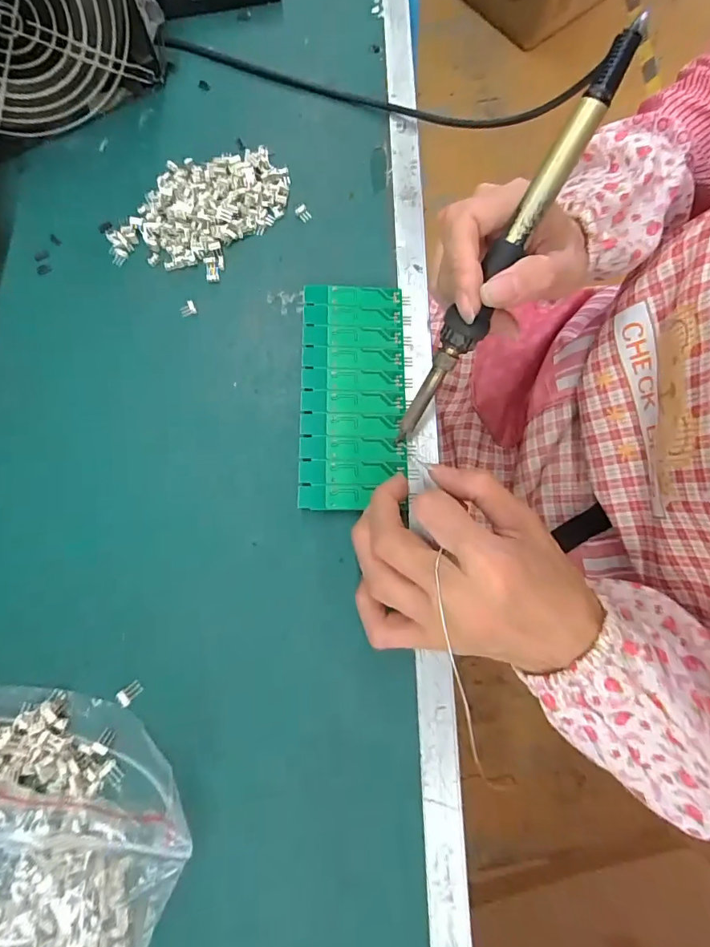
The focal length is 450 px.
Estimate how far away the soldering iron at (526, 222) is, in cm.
21.7
